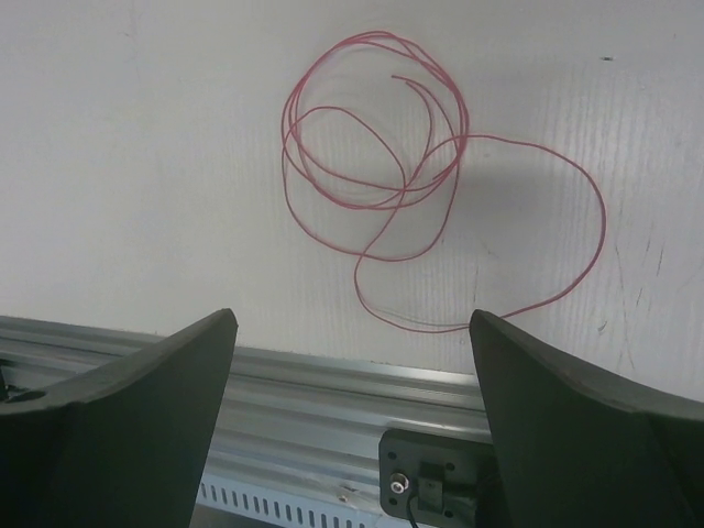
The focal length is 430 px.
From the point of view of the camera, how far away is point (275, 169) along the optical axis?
0.28 meters

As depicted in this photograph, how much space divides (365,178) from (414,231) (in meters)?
0.04

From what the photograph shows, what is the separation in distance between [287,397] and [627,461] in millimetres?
291

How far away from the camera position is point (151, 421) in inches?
3.46

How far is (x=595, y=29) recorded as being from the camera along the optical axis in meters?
0.20

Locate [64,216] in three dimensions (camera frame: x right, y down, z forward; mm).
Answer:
(-240, -45, 353)

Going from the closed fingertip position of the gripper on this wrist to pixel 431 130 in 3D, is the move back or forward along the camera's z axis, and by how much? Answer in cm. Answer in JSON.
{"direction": "forward", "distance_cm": 8.9}

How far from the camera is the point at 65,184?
343mm

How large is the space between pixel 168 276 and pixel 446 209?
219 millimetres

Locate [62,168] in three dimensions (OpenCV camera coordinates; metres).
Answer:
(-0.233, -0.081, 0.340)

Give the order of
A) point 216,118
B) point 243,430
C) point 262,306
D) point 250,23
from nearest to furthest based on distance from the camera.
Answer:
1. point 250,23
2. point 216,118
3. point 262,306
4. point 243,430

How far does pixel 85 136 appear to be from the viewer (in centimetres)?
32.3

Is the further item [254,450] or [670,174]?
[254,450]

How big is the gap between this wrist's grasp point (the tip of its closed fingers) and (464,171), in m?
0.14

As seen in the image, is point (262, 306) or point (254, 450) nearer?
point (262, 306)

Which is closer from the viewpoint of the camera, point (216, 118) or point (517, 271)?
point (517, 271)

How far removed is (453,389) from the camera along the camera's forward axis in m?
0.28

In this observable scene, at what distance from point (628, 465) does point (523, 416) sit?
0.130 ft

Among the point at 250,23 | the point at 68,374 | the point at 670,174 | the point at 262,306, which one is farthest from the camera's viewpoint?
the point at 68,374

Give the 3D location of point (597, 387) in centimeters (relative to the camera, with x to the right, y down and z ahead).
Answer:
(4.6, 2.2, 7.9)

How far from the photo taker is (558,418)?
0.09 meters

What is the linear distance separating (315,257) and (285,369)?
9.3 cm

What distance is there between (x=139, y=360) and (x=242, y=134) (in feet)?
0.71

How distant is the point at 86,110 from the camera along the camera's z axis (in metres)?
0.32

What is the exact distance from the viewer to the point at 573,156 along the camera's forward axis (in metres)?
0.22

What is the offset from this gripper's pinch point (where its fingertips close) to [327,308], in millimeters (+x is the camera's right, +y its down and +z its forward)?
(-17, 9, 147)

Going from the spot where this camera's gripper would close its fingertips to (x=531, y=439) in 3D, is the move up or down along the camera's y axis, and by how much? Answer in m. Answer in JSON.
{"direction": "down", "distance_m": 0.021}
